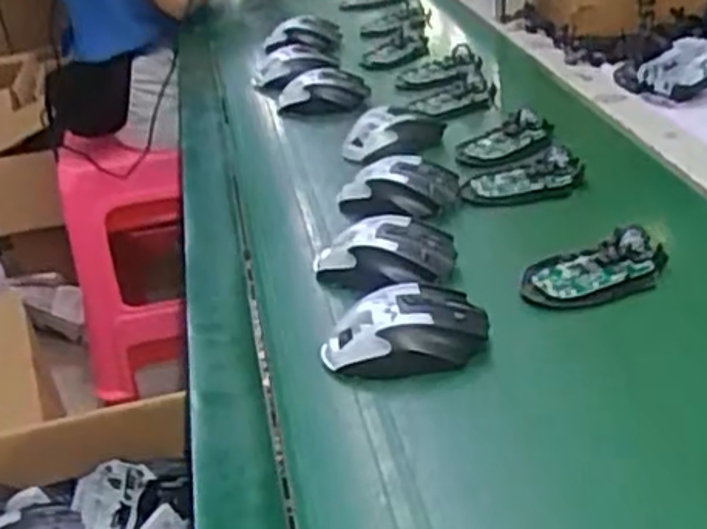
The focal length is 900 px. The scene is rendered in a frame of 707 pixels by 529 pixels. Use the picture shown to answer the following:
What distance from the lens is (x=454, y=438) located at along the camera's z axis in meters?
0.56

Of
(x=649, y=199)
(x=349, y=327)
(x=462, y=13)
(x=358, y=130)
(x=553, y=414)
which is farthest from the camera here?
(x=462, y=13)

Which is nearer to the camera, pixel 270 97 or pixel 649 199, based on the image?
pixel 649 199

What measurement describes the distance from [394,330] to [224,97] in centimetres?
63.8

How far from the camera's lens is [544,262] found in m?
0.71

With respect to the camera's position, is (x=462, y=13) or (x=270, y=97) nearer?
(x=270, y=97)

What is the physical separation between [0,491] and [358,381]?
0.38 m

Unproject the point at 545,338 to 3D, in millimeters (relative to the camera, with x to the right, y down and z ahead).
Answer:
(139, 54, 646)

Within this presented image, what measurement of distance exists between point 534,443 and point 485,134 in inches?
18.73

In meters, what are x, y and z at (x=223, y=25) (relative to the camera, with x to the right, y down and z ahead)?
(-0.203, -0.374, 1.470)

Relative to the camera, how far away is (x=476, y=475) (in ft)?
1.74

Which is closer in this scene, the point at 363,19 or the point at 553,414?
the point at 553,414

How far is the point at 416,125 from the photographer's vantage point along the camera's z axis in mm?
968

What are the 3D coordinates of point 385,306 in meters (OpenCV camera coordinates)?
(0.023, 0.030, 0.638)

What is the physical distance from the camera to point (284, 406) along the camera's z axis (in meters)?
0.62

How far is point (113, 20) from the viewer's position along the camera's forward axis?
1598mm

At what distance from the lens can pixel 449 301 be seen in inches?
25.67

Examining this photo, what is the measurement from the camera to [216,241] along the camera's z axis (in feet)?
2.80

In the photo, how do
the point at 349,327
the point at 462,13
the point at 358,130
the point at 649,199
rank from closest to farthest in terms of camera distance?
the point at 349,327 < the point at 649,199 < the point at 358,130 < the point at 462,13

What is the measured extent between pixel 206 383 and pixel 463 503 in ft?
0.68

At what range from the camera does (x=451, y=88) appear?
1114 mm

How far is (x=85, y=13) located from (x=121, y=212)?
0.35 m

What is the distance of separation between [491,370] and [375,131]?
1.367 feet
